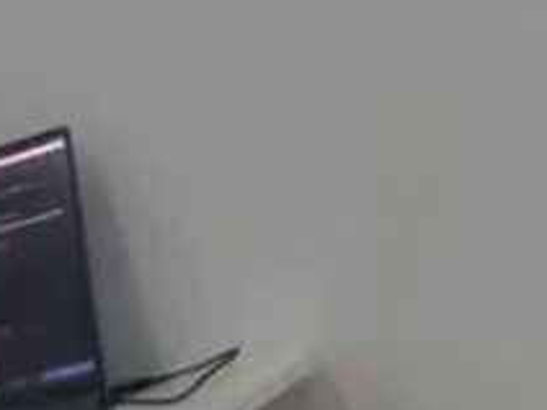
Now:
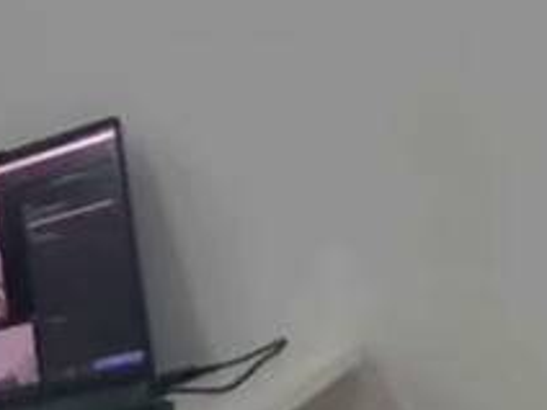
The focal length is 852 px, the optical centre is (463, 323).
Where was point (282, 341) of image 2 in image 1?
[234, 350]
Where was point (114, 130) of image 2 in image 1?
[64, 139]
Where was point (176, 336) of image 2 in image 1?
[127, 346]
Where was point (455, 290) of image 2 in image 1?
[406, 299]
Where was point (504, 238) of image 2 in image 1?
[454, 248]
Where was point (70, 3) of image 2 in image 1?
[19, 12]
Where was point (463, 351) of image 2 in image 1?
[414, 360]
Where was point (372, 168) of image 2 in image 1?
[323, 179]
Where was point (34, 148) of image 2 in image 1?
out of view
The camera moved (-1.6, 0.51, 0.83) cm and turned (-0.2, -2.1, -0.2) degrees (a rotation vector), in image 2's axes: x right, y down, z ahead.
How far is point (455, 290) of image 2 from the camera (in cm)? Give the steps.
In image 1: (406, 299)
Lens distortion: small
Without the rotation = (406, 299) rotated by (0.2, 2.1, 0.2) degrees = (437, 296)
Disparity in x = 437 − 455 = -18 px
Pixels from centre = 437 − 463 = -26 px
Depth = (focal length × move right − pixels from centre × move ahead) ÷ disparity = (852 × (-1.6) − (-26) × 0.83) ÷ (-18) = (-1363.2 − (-21.58)) ÷ (-18) = -1341.62 ÷ (-18) = 74.5 cm
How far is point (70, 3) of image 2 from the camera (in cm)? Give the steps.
In image 1: (19, 12)
Lens distortion: too large to triangulate
Depth by eye ≈ 77.5 cm
